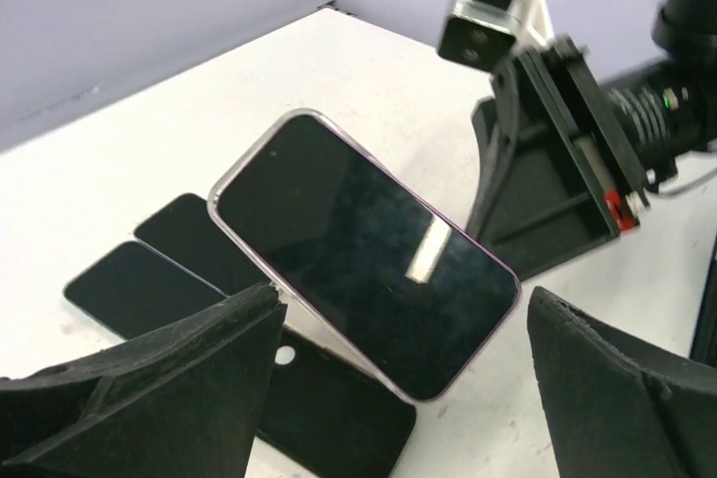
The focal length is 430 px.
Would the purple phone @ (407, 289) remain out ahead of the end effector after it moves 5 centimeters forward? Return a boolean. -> false
